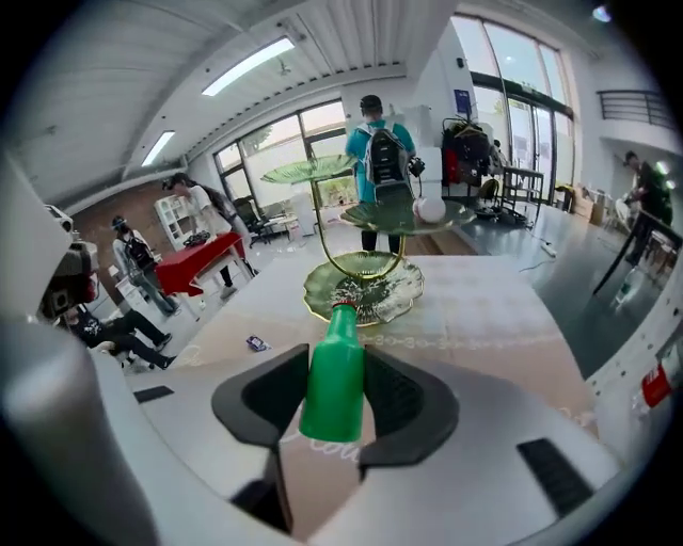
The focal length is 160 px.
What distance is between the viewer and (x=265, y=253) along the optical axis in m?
3.000

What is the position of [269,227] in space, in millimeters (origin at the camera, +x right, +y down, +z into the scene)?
(-1645, -998, 3627)

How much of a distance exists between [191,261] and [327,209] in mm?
2600

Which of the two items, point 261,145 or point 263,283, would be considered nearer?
point 263,283

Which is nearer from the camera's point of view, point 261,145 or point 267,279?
point 267,279

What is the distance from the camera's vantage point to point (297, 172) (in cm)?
21.9

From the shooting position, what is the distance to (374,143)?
1041 mm

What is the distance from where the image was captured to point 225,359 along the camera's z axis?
253 millimetres

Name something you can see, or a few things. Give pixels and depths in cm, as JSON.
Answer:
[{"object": "purple packet", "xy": [255, 343], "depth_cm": 27.4}, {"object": "green three-tier leaf-dish stand", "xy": [362, 290], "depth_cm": 34.5}, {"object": "small green bottle", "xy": [334, 378], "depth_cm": 8.2}]

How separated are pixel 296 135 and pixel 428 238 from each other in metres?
3.308

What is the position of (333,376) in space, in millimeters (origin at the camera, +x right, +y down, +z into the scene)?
(-3, 62, 82)

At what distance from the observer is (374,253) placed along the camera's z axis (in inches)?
16.74

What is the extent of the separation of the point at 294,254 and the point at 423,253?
196.9 cm

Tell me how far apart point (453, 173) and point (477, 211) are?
0.784m

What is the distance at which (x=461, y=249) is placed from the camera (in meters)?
1.447

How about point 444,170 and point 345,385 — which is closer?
point 345,385

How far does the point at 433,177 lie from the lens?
2100 millimetres

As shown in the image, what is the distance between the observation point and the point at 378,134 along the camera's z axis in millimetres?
1003
